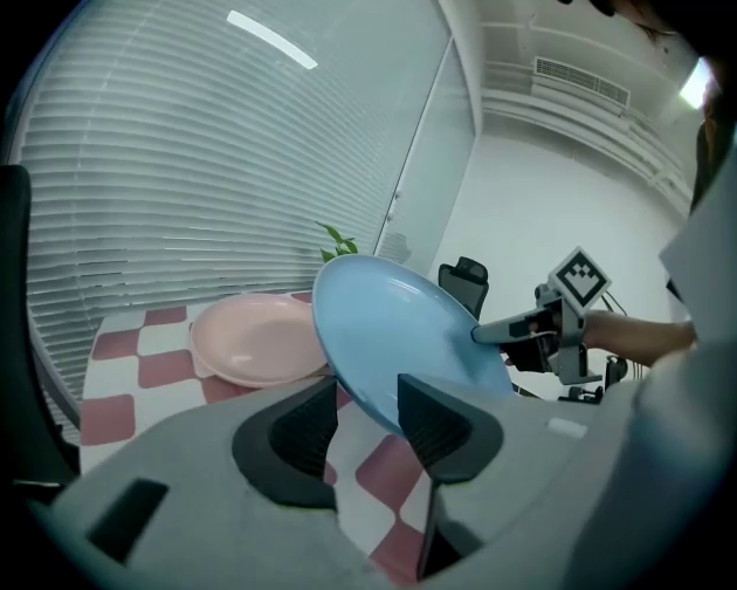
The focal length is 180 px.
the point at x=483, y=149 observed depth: 1.37 m
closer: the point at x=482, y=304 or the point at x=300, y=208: The point at x=300, y=208
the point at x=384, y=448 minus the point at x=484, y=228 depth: -1.31 m
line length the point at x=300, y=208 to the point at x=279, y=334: 0.34 m
